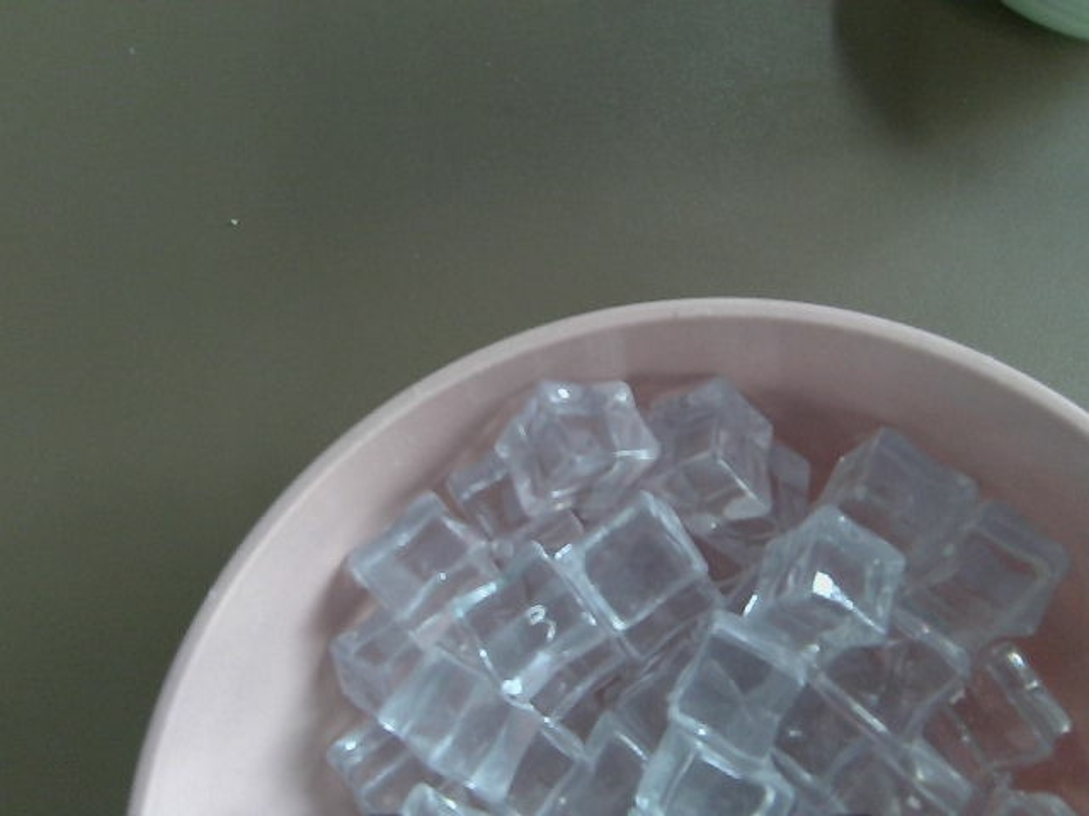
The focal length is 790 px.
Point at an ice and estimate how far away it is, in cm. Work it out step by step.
Pixel: (581, 442)
Opposite edges: (512, 479), (636, 413)
Size in pixels = √((636 - 512)² + (479 - 413)²) = 140 px
True size ≈ 2.9 cm
Distance = focal length × true size / size in pixels = 790 × 2.9 / 140 = 16.4 cm
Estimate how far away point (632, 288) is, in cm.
23.7
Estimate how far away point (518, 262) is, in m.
0.24
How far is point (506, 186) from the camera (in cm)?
24.2
